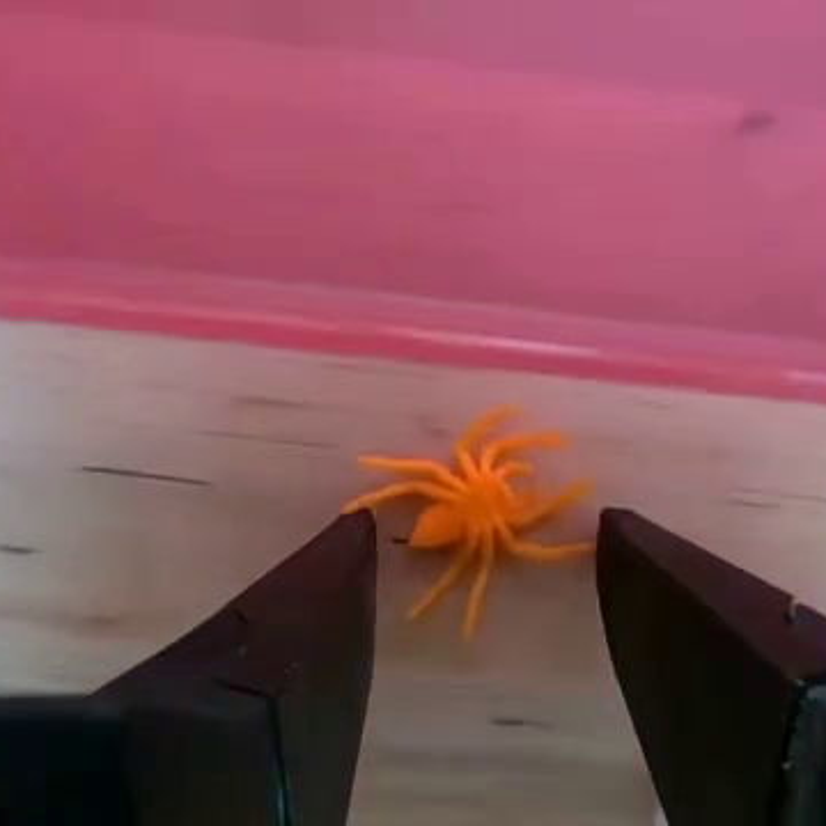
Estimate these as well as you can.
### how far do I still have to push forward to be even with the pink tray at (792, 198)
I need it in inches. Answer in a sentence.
The approach depth from the fingertips to the pink tray at (792, 198) is about 0.7 inches.

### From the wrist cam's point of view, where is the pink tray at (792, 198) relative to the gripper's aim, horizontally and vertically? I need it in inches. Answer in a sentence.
In the wrist camera view, aligning the jaws with the pink tray at (792, 198) takes a move of 1.7 inches right and 1.8 inches up.

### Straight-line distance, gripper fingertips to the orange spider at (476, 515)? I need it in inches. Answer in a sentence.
The gap from the gripper tips to the orange spider at (476, 515) is around 0.2 inches.

